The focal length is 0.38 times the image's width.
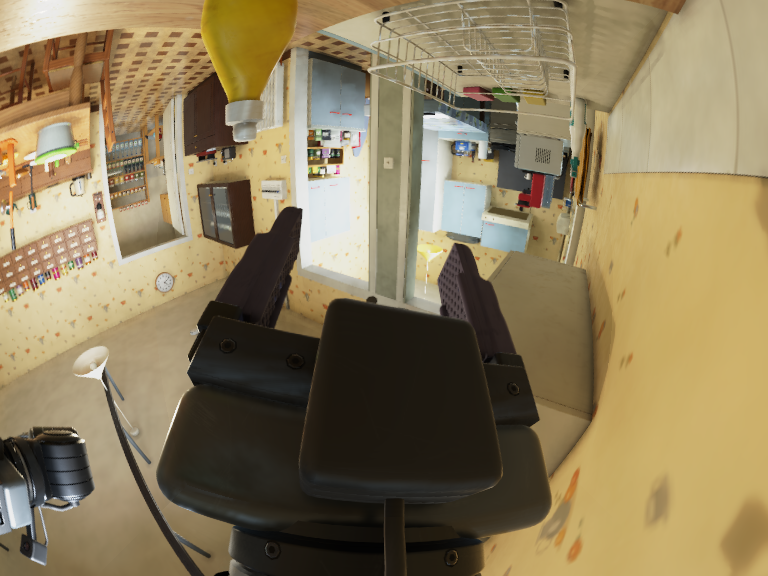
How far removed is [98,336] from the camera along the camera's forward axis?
2505mm

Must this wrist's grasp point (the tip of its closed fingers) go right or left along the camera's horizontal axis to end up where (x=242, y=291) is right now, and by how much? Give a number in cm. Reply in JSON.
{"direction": "left", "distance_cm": 4.3}

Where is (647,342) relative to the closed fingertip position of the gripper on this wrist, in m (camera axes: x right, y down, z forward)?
(0.312, 0.086, 0.081)

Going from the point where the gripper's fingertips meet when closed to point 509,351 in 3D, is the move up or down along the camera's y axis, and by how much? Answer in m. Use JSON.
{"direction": "down", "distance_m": 0.047}

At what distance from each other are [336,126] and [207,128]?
4.867 ft

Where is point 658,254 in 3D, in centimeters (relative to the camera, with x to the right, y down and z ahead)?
(35.1, -4.3, 25.4)

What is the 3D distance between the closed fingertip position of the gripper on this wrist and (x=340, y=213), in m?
3.614

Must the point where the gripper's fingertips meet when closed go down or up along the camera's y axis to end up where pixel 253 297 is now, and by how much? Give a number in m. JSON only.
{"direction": "down", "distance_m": 0.026}

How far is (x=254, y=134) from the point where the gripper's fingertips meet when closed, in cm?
13.3

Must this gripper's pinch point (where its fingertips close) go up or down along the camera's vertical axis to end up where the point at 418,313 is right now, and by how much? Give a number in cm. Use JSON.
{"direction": "down", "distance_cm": 2.8}

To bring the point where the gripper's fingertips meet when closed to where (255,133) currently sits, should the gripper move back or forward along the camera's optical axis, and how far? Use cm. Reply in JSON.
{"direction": "forward", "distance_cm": 2.7}

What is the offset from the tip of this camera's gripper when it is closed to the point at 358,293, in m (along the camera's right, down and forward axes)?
(-0.225, 0.072, 2.461)

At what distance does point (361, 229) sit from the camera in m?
4.605

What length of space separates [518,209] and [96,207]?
561.8 cm

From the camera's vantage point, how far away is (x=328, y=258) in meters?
4.149

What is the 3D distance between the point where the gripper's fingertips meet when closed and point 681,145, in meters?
0.367

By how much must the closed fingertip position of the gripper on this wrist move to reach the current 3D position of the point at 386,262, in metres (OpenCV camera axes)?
(0.025, -0.180, 2.159)

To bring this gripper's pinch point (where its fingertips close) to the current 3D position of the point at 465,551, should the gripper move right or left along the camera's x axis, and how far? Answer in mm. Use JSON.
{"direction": "right", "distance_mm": 21}

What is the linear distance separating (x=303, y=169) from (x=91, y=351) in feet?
8.052

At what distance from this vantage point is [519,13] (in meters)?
0.277
